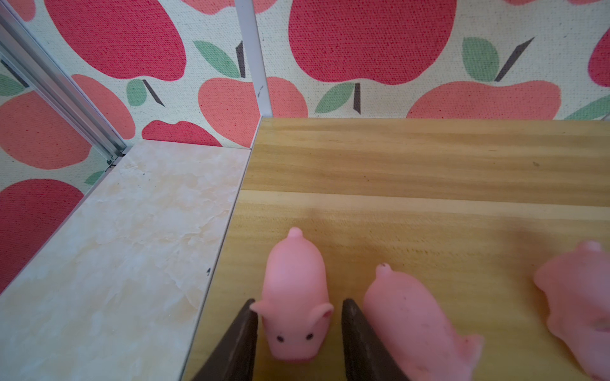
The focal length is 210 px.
how far sideways is the end pig at (x=293, y=296) from the tool tip
(Unit: millimetres) left 3
Up or down, and how much, to bring the fingers in line with the end pig at (x=293, y=296) in the wrist camera picture in millimetres? up 13
